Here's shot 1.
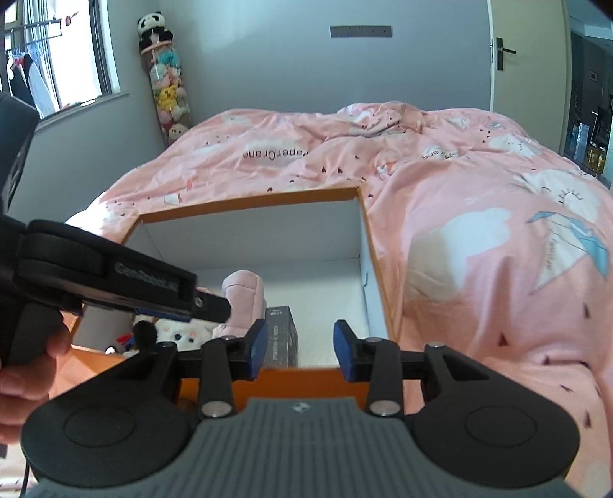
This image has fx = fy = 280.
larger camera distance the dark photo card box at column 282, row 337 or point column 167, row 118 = Point column 167, row 118
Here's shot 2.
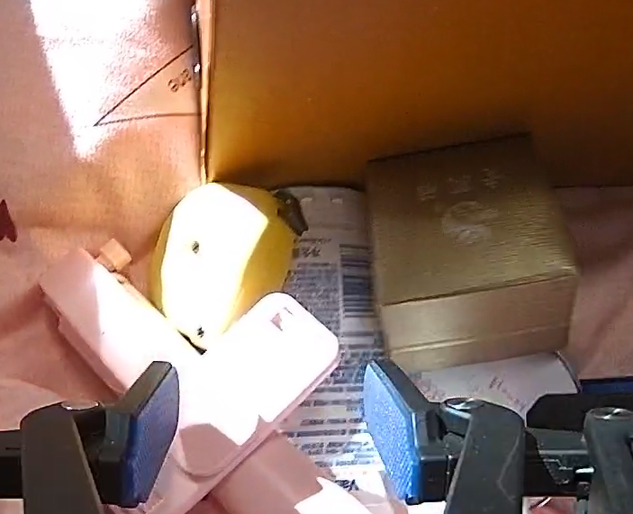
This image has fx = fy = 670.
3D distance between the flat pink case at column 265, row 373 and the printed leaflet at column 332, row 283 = 50 millimetres
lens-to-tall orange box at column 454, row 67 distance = 175 millimetres
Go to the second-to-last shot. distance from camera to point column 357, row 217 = 344 millimetres
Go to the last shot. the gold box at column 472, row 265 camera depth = 198 millimetres
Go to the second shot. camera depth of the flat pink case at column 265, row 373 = 182 millimetres
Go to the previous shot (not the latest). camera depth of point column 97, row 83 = 1410 millimetres
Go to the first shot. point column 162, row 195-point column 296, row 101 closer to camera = Point column 162, row 195
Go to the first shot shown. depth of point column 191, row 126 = 2108 millimetres
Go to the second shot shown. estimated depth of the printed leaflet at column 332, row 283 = 222 millimetres
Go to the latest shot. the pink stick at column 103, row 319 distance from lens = 185 millimetres
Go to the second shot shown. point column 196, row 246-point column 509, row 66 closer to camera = Point column 509, row 66
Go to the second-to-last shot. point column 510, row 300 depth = 198 millimetres
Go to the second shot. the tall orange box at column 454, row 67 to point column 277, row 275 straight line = 84 millimetres
